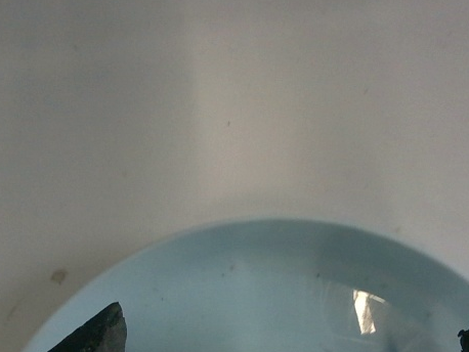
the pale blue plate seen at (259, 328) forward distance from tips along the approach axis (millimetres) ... 25
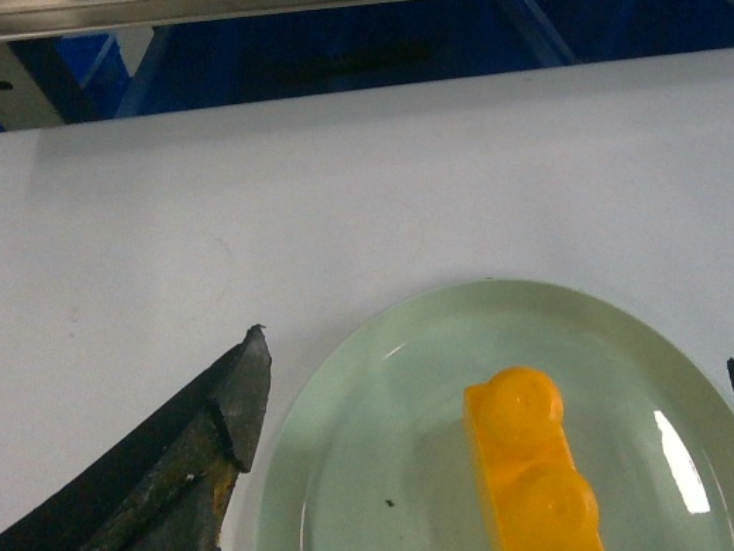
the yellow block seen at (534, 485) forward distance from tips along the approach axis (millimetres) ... 31
